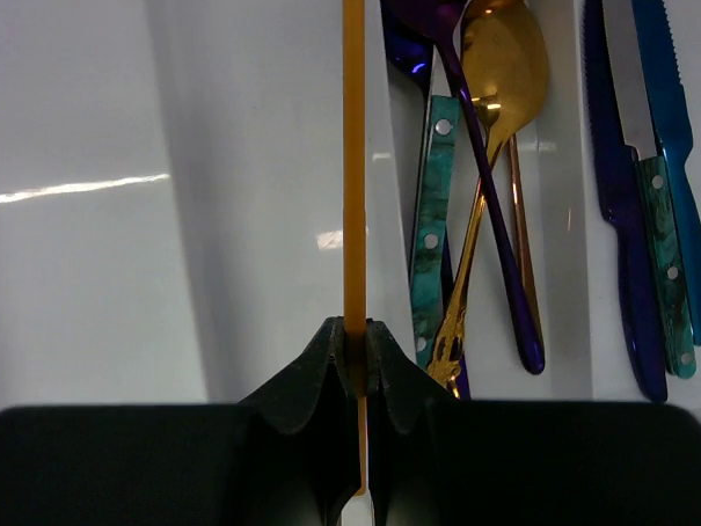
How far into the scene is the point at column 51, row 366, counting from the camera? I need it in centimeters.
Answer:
18.9
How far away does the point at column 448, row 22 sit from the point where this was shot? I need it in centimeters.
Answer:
17.0
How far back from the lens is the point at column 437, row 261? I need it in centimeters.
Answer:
19.4
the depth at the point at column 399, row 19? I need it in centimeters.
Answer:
17.3
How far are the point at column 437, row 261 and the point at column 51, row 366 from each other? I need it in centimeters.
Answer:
16.8
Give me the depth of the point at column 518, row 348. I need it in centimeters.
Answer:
21.7
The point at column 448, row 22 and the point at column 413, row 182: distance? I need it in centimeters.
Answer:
6.4
